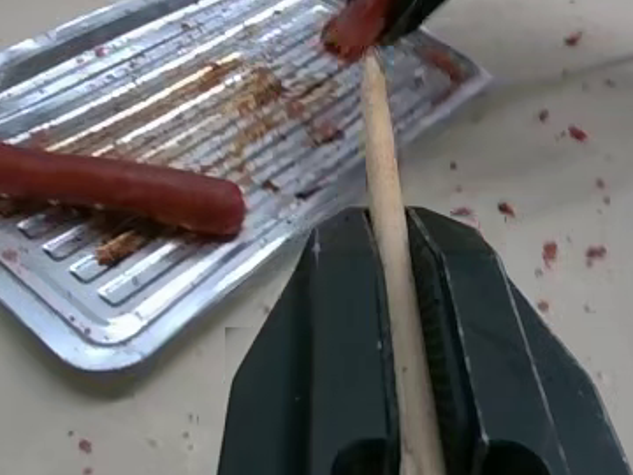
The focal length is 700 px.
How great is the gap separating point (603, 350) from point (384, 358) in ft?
0.520

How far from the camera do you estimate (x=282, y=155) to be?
0.257 m

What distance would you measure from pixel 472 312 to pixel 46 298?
0.507 feet

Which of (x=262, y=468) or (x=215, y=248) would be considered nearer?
(x=262, y=468)

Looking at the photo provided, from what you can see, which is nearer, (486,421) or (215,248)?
(486,421)

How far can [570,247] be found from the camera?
0.779 feet

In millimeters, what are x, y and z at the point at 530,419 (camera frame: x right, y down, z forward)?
(19, 16, 63)

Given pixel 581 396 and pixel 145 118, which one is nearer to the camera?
pixel 581 396

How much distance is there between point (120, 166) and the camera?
21.8cm

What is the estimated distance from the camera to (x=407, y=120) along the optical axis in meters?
0.281

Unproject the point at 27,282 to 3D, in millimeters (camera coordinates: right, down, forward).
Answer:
(-82, 12, 199)

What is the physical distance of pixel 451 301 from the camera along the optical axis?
0.074 metres

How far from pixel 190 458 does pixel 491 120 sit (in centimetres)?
19.2

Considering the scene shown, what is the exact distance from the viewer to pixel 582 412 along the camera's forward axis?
0.212 feet

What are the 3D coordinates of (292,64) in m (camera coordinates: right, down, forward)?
(-0.011, -0.076, 0.300)

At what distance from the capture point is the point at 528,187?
26.0 cm

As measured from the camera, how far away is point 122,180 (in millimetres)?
216

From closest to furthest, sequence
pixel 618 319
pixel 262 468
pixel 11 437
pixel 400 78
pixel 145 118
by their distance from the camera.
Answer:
pixel 262 468
pixel 11 437
pixel 618 319
pixel 145 118
pixel 400 78

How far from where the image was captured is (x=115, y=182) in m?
0.216

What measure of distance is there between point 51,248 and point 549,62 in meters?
0.248

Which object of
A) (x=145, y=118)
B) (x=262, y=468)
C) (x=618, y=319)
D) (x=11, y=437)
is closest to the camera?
(x=262, y=468)

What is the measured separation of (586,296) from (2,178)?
0.611 ft

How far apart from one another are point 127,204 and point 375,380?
16.5 cm
